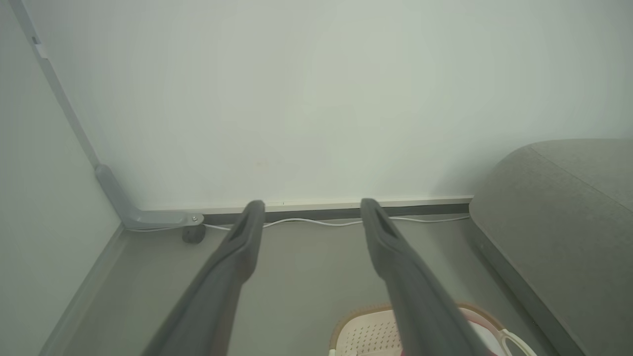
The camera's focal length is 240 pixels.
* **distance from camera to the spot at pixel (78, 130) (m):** 0.49
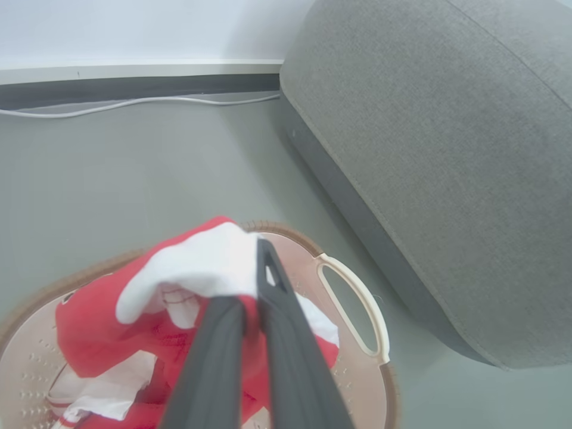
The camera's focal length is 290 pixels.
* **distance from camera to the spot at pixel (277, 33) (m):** 0.58
